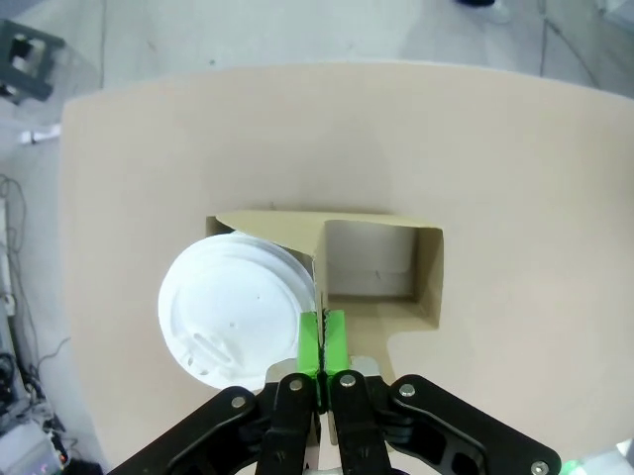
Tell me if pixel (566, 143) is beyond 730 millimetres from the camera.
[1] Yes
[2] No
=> 2
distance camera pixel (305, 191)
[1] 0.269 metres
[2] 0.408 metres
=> 2
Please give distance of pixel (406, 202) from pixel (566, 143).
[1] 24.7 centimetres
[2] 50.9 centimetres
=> 1
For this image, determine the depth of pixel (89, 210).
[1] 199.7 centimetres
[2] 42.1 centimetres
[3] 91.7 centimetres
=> 2
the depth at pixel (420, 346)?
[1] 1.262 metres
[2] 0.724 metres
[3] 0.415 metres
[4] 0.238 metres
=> 3
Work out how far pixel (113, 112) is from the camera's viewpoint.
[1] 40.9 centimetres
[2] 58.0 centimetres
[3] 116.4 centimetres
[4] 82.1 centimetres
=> 1
